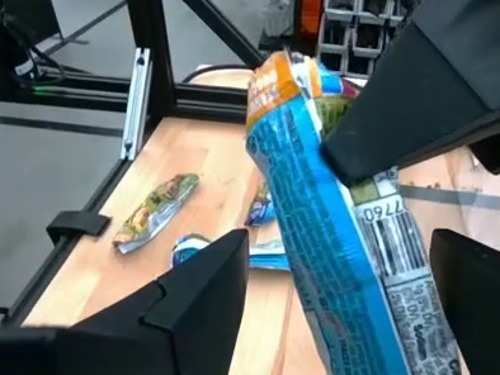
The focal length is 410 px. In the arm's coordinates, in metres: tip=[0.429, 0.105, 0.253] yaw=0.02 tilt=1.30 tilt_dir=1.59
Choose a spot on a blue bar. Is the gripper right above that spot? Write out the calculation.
Blue bar: at (320, 217)
Going straight down, the gripper lands at: (340, 244)
Offset right in the picture ≈ -0.007 m
Offset up in the picture ≈ -0.008 m (measured parallel to the ground, though from here the point appears above the landing spot)
Picture right, in the arm's axes = (cos(yaw), sin(yaw)) = (cos(0.02), sin(0.02)) = (1.000, 0.020)
Picture up, in the arm's axes = (-sin(yaw), cos(yaw)) = (-0.020, 1.000)
Move = offset right * picture right + offset up * picture up = -0.007 * (1.000, 0.020) + (-0.008) * (-0.020, 1.000) = (-0.007, -0.008) m
Target = tip + move = (0.429, 0.105) + (-0.007, -0.008) = (0.422, 0.097) m
Distance to move = sqrt((-0.007)^2 + (-0.008)^2) = 0.011 m
Lined up (within 0.02 m)? 0.011 < 0.02, so yes
